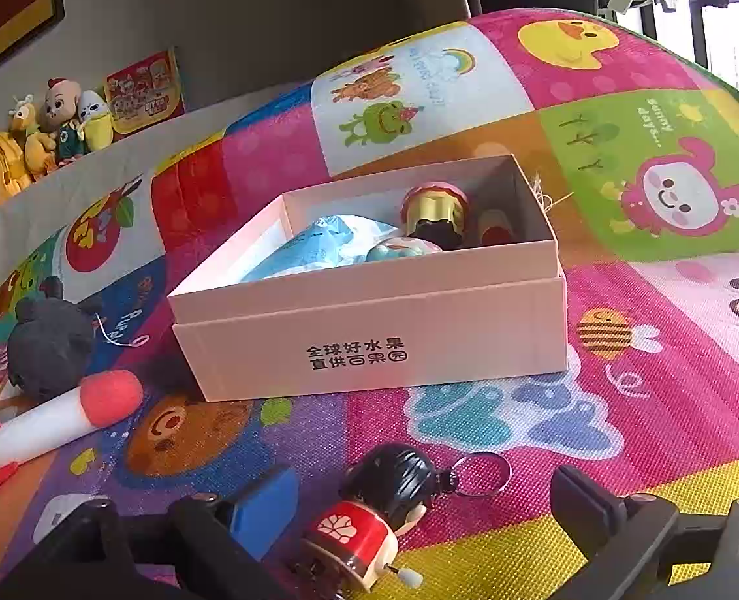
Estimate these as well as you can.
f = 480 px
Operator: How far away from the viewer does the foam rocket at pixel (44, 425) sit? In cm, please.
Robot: 24.3 centimeters.
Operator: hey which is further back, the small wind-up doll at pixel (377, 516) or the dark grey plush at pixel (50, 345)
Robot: The dark grey plush is more distant.
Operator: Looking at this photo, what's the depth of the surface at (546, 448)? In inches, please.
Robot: Looks like 7.0 inches.
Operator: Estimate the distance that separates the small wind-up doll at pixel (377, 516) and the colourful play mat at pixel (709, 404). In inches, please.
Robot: ~6.2 inches
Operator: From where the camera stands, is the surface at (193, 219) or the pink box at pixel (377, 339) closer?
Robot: It's the pink box at pixel (377, 339).
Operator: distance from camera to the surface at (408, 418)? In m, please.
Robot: 0.216 meters from the camera.
